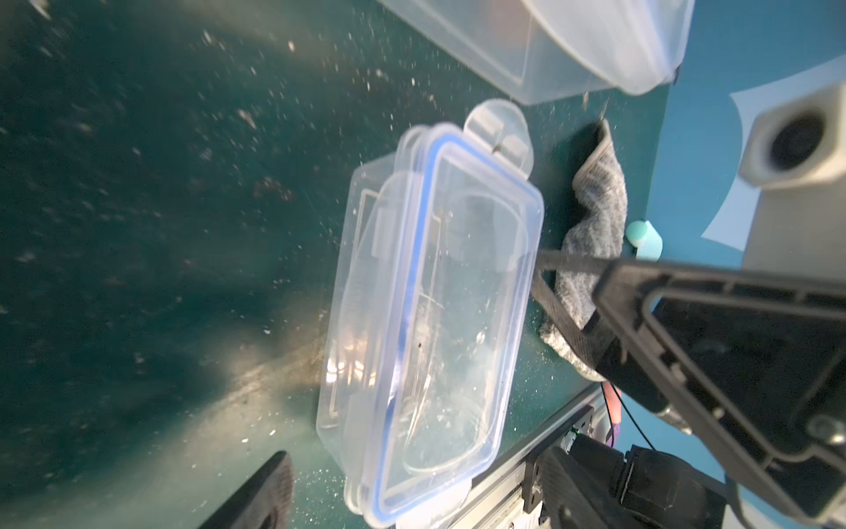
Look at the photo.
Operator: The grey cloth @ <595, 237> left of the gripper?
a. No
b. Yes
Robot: a. No
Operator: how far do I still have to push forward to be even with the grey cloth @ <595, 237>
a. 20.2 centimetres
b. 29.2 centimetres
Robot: a. 20.2 centimetres
